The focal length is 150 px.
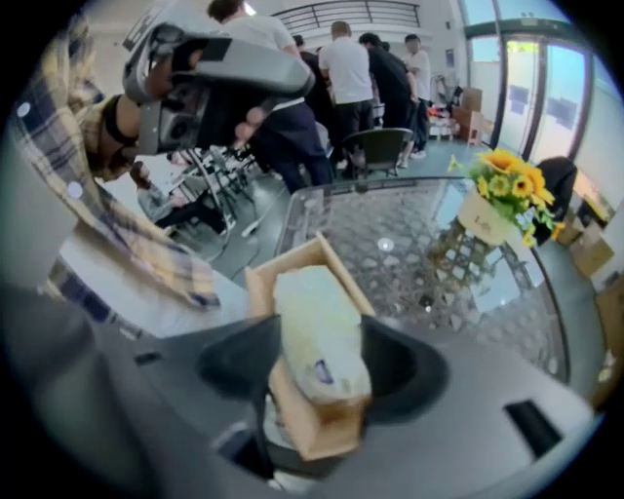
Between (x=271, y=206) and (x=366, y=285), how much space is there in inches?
71.57

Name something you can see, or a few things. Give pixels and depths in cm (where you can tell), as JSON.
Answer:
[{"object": "tissues", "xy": [312, 303]}, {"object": "unheld holder", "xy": [255, 284], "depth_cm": 18.5}]

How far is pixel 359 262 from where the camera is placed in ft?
0.894

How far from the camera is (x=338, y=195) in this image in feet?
1.318

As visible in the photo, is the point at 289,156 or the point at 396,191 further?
the point at 289,156

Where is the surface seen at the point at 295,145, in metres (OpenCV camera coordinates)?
(-0.140, -0.674, 0.880)

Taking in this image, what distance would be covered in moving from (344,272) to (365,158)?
42.25 inches

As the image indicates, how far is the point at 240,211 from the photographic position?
200.8 cm

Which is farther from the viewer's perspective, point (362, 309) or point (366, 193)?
point (366, 193)

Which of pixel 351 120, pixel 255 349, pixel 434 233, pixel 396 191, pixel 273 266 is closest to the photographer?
pixel 255 349

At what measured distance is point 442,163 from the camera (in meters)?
1.543

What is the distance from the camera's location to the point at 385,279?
239mm

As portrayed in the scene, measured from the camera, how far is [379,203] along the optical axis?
1.145ft

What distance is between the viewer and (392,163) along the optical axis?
955 millimetres

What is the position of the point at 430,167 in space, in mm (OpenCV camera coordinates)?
(1546, -1049, 1544)

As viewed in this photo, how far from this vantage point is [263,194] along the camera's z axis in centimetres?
212.6

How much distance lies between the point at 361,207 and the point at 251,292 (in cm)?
31.3

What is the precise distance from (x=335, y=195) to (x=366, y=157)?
77.4 centimetres
